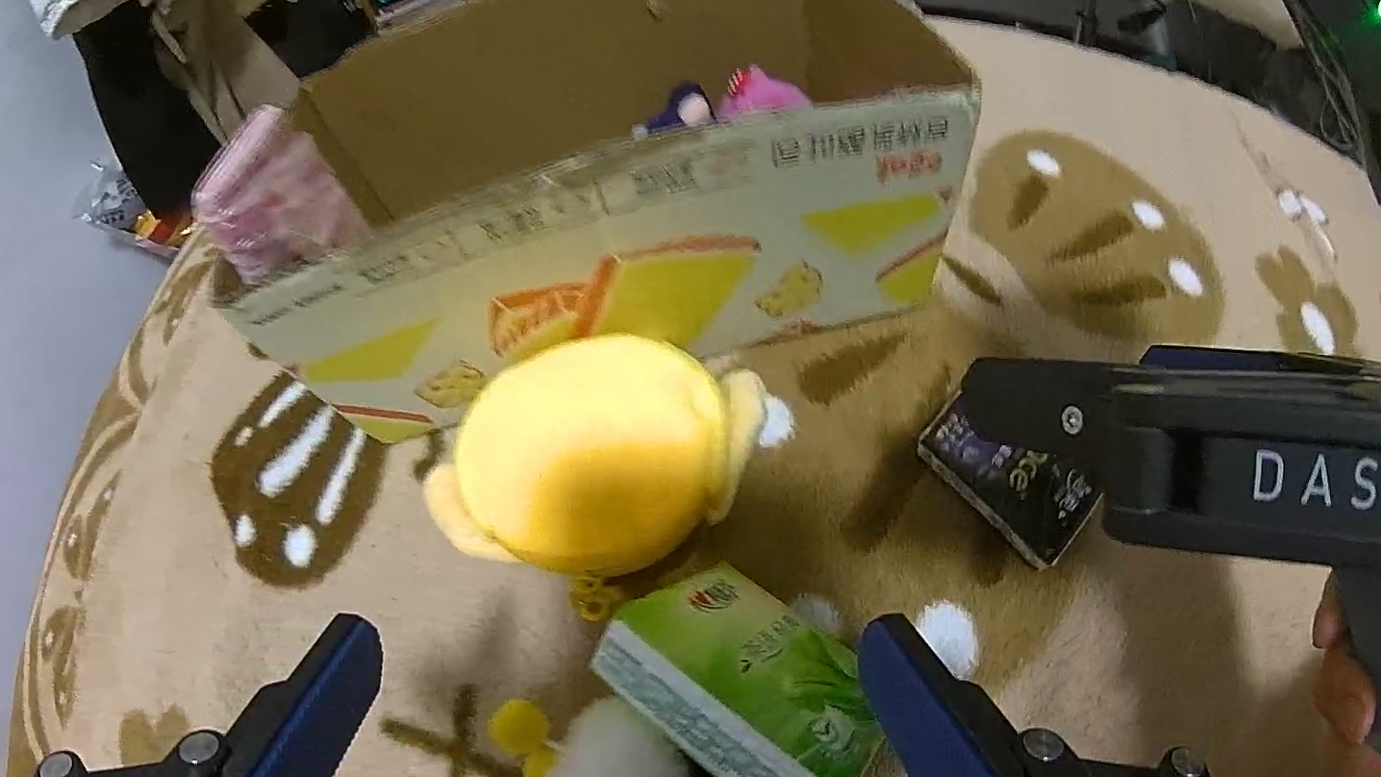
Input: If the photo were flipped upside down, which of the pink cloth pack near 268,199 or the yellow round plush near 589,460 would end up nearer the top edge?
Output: the yellow round plush
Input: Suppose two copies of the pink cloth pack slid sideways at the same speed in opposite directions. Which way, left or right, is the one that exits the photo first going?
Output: left
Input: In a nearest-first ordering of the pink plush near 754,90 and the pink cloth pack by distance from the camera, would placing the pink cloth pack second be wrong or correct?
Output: wrong
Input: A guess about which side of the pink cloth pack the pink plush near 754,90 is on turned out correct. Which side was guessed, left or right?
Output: right
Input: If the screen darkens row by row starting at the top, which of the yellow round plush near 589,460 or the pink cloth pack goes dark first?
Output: the pink cloth pack
